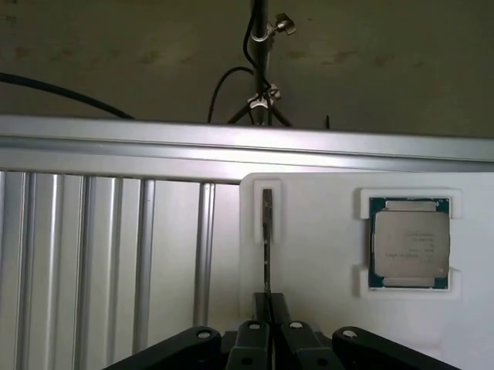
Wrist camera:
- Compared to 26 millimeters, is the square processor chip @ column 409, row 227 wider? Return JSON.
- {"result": true}
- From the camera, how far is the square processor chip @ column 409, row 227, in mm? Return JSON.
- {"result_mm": 172}
